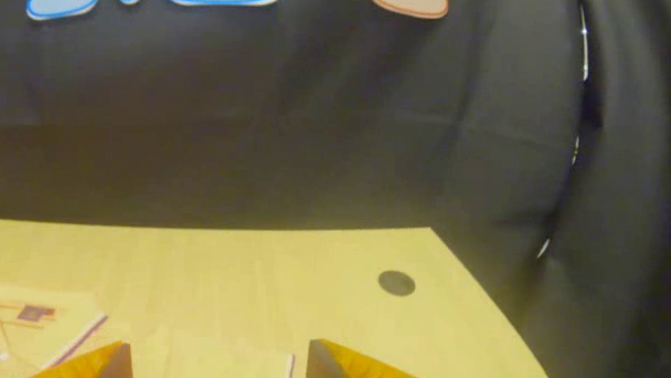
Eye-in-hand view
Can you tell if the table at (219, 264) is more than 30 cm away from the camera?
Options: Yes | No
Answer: Yes
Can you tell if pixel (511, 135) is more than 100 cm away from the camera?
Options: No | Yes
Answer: No
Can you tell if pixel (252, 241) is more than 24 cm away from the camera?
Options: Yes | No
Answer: Yes
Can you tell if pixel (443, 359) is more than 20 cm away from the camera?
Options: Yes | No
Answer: Yes
